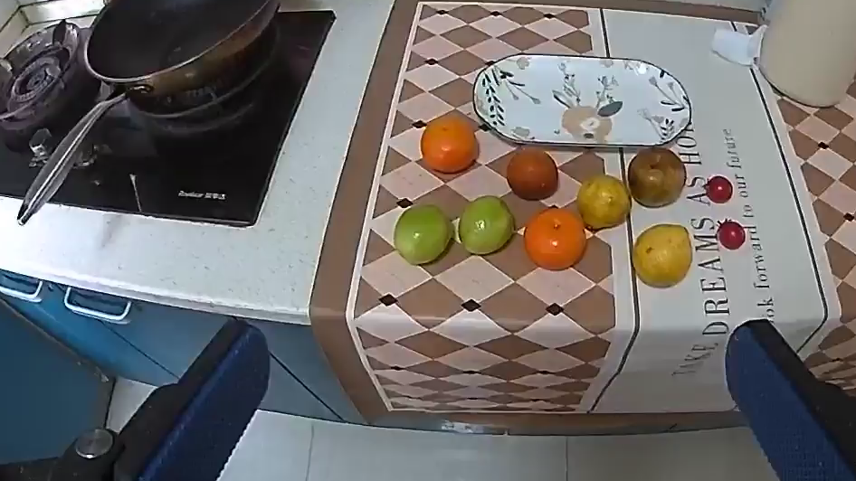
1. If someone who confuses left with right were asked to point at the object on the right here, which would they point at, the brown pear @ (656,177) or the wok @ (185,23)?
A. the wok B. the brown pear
A
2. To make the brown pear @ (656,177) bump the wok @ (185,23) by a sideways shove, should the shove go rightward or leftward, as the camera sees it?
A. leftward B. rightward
A
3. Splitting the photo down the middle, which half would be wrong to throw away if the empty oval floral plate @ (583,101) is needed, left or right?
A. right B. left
A
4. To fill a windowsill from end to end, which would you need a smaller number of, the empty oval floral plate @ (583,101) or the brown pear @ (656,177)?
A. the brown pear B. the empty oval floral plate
B
